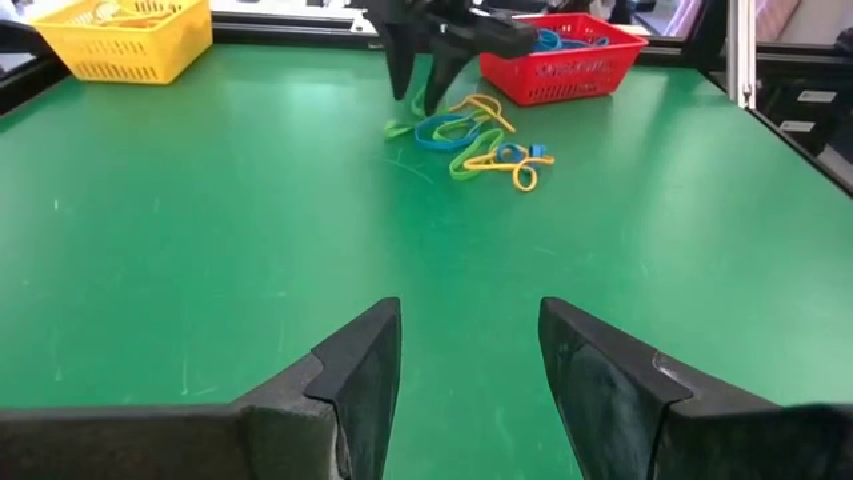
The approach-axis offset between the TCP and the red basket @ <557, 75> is 35.5 cm.
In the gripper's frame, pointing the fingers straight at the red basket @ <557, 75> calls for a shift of 11.3 cm right and 6.7 cm up.
